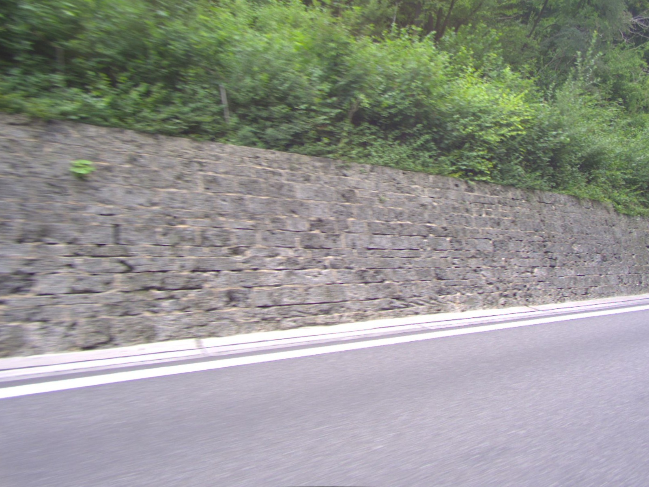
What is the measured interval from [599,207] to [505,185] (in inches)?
194

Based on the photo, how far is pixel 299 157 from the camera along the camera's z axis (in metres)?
7.56

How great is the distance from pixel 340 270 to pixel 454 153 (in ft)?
15.5

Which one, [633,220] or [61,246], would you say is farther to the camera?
[633,220]

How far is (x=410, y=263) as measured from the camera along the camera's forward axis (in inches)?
329

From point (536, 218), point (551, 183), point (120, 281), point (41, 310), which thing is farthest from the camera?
point (551, 183)

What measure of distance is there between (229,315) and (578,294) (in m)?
10.0

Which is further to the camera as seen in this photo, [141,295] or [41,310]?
[141,295]

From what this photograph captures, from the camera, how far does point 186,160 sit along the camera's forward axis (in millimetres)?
6473

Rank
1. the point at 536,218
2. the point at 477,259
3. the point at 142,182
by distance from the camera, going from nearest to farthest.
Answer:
1. the point at 142,182
2. the point at 477,259
3. the point at 536,218

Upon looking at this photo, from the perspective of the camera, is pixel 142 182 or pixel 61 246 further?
pixel 142 182

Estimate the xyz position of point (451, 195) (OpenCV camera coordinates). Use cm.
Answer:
(301, -109, 946)

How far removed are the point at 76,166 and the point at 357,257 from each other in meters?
4.79

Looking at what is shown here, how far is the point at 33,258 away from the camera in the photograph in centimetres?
522

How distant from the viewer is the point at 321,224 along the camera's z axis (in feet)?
24.4

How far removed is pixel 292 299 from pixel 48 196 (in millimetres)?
3777

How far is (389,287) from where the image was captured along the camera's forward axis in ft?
25.9

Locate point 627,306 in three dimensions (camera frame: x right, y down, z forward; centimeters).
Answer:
(784, 157, 1023)

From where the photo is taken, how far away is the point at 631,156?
565 inches

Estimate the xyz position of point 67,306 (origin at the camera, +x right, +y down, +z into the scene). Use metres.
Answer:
(-3.33, 0.79, 5.21)

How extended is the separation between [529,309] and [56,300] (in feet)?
30.3

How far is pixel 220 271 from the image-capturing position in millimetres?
6360

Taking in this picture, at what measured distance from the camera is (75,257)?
215 inches
